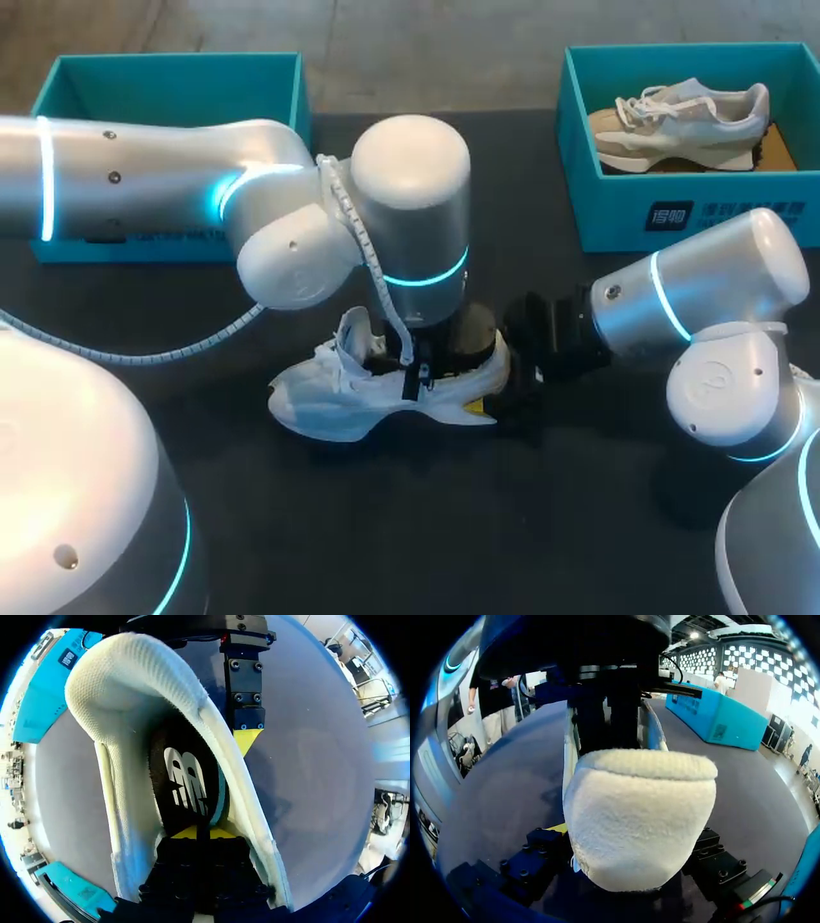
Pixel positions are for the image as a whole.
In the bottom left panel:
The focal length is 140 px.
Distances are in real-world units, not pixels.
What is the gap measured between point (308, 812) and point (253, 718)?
143mm

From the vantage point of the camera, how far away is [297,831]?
12.8 centimetres

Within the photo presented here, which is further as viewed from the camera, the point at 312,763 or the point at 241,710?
the point at 312,763

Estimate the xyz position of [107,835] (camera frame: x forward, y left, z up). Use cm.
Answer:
(14.3, 13.9, -9.2)

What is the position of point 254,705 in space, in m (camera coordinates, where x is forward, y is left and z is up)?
(0.069, -0.030, 0.039)

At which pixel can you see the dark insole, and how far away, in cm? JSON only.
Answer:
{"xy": [182, 779], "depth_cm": 10.0}

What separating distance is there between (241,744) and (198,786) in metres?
0.041

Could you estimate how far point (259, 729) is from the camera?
78 millimetres

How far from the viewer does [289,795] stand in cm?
13.0

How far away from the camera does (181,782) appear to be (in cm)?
10.1

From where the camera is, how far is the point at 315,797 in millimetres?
127

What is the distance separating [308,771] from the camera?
0.128 m

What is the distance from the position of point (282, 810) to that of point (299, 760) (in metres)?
0.060

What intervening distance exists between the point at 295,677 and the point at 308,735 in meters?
0.095

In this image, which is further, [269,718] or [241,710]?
[269,718]

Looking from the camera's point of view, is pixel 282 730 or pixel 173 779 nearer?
pixel 173 779

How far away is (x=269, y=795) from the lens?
0.131 m

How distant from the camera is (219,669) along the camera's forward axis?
0.136m
